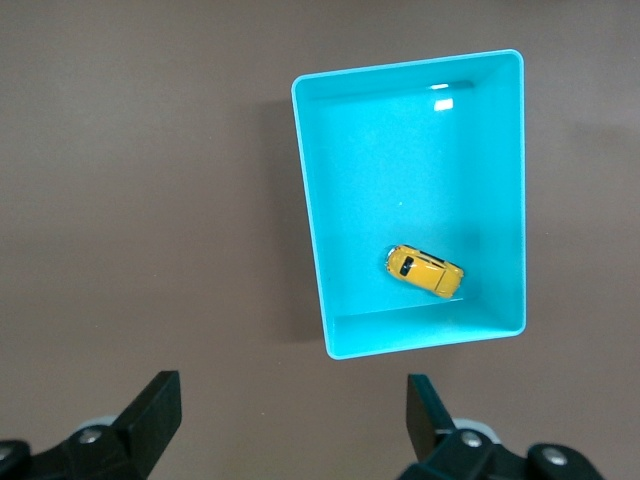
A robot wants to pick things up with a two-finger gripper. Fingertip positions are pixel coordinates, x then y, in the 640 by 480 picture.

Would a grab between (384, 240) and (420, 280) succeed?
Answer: No

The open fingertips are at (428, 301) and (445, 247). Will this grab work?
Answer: No

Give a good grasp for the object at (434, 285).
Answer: [[416, 241], [420, 292]]

